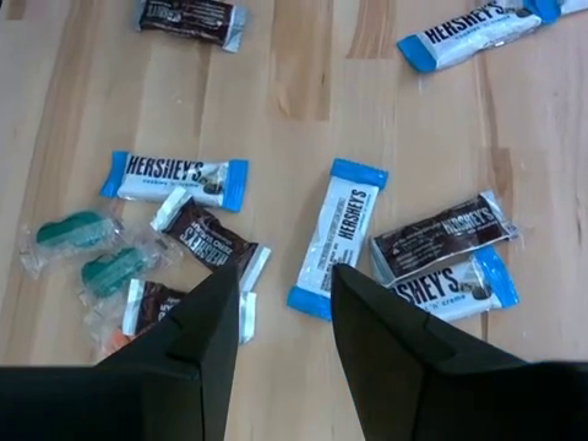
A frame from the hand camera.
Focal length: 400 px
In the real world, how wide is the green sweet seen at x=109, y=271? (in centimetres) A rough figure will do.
2 centimetres

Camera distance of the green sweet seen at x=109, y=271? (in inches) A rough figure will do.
9 inches

